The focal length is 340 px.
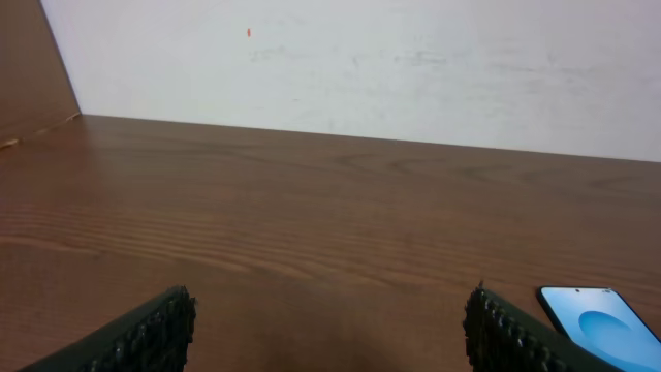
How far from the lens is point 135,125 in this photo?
0.614m

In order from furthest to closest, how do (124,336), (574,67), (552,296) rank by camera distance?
(574,67)
(552,296)
(124,336)

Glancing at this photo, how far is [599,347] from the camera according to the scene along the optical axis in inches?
10.29

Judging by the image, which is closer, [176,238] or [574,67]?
[176,238]

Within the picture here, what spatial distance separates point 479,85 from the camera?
1.793ft

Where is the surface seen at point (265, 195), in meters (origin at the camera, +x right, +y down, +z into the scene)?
(-0.088, 0.012, 0.437)

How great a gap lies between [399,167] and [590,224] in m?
0.255

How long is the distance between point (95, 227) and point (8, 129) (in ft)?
1.061

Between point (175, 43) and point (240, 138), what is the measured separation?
0.191 metres

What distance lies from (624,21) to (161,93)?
75.1 centimetres

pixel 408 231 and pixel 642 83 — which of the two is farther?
pixel 642 83

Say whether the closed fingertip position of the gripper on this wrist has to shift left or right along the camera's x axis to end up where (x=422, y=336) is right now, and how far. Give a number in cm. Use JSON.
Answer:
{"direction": "right", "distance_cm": 7.4}

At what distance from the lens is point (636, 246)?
384 mm

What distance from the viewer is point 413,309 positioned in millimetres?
294

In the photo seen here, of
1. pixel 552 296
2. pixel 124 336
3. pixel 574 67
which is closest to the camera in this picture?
pixel 124 336

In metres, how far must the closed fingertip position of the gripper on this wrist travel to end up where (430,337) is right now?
0.213

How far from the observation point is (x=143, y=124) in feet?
2.022

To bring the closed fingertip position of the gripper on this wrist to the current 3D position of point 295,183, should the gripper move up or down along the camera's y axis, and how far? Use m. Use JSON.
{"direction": "up", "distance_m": 0.038}

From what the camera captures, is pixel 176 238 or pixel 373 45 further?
pixel 373 45

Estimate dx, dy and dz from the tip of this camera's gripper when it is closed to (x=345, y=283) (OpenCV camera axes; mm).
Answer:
(12, 58, 220)

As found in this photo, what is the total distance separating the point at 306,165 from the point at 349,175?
0.227 feet

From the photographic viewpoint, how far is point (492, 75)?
537 mm

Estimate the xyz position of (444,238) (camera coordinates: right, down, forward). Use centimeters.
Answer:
(12.6, 5.9, 38.0)

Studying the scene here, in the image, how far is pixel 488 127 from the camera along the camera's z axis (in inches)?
22.89

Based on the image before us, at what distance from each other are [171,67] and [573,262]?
2.141ft

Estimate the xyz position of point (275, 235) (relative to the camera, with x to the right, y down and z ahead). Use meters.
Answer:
(-0.064, 0.054, 0.371)

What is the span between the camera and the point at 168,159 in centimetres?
50.8
